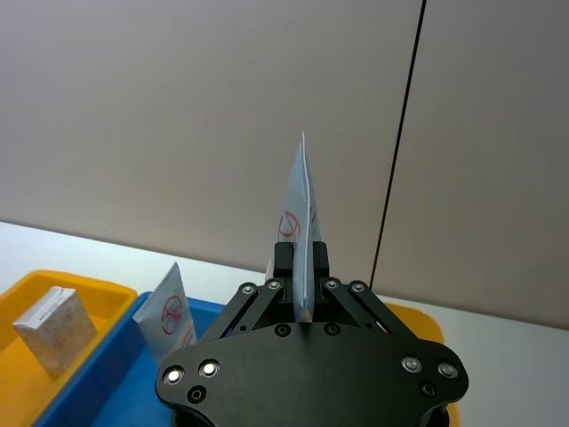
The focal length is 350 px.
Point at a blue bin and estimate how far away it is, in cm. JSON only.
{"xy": [109, 391], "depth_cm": 41.1}
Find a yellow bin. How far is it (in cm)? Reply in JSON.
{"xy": [28, 389], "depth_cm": 42.3}
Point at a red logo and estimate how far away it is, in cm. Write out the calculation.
Location: (172, 306)
Endpoints: (171, 296), (171, 334)
Apparent size = 334 - 296 = 38 px
Actual size: about 3.6 cm
Distance = focal length * actual size / apparent size = 350 * 3.6 / 38 = 33.2 cm
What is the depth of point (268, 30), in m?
0.369
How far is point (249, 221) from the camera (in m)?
0.535
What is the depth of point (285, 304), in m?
0.149
